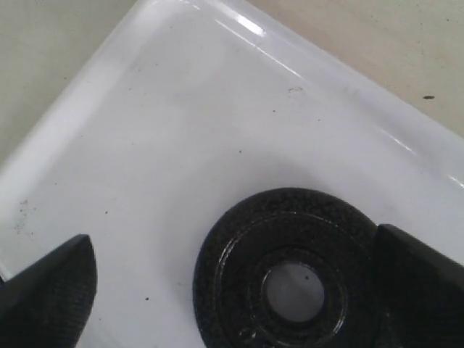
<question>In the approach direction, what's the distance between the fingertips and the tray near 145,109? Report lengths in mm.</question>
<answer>Looks like 98 mm.</answer>
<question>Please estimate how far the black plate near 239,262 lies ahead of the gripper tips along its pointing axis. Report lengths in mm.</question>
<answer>34 mm along the approach axis.</answer>
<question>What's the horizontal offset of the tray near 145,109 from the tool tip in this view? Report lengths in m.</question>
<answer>0.048 m left, approximately.</answer>
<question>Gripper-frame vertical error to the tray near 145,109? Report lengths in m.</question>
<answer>It's 0.029 m up.</answer>
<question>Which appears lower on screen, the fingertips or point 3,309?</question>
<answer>In the photo, point 3,309 appears lower than the fingertips.</answer>
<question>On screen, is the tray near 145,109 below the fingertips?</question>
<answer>No.</answer>
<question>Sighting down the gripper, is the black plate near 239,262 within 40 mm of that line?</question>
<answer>Yes.</answer>
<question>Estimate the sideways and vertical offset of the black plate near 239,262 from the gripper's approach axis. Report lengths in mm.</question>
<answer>Move 3 mm right and 26 mm down.</answer>
